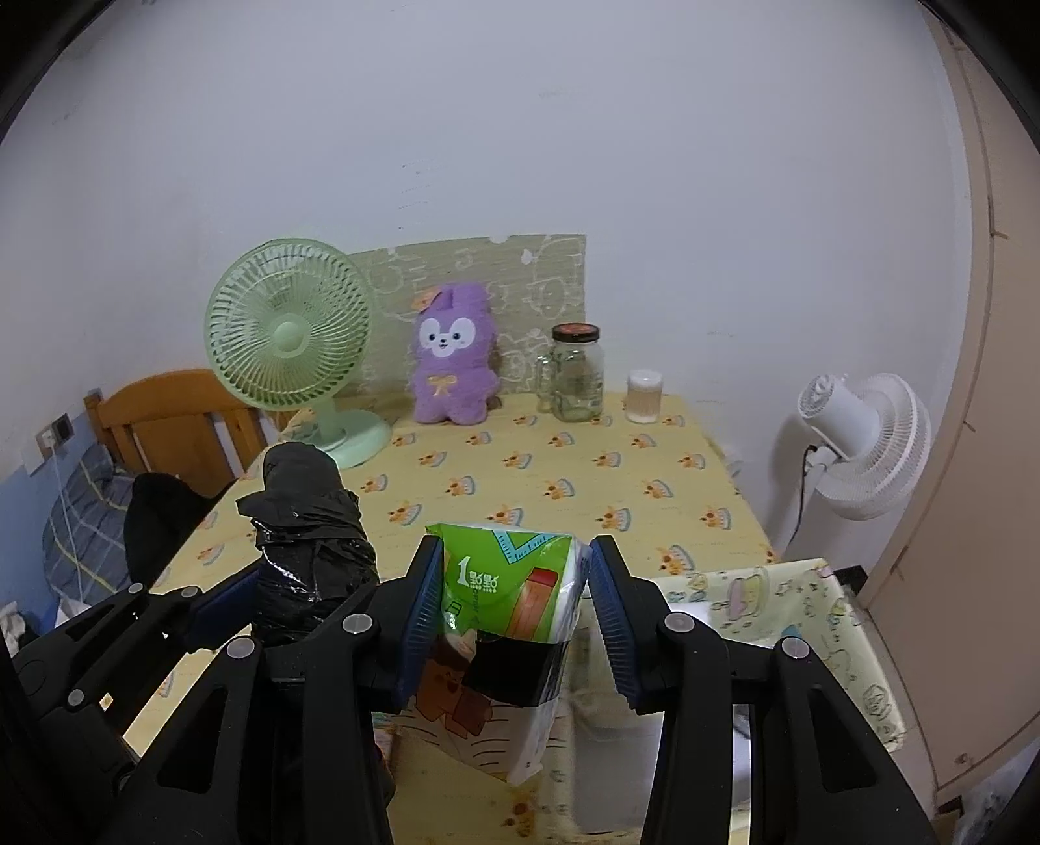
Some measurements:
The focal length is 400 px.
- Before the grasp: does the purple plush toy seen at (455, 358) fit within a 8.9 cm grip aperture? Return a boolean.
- false
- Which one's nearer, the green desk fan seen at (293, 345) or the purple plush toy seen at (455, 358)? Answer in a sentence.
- Of the green desk fan seen at (293, 345) and the purple plush toy seen at (455, 358), the lower depth value goes to the green desk fan.
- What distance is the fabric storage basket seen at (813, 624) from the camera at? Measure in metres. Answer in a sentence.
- The depth of the fabric storage basket seen at (813, 624) is 0.198 m.
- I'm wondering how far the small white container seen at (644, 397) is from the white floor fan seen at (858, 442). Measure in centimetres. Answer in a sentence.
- The direct distance between the white floor fan seen at (858, 442) and the small white container seen at (644, 397) works out to 41.1 cm.
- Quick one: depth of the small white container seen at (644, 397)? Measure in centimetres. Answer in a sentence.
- The small white container seen at (644, 397) is at a depth of 57.7 cm.
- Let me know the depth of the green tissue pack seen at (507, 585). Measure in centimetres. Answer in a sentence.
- Seen from the camera, the green tissue pack seen at (507, 585) lies at a depth of 9.7 cm.
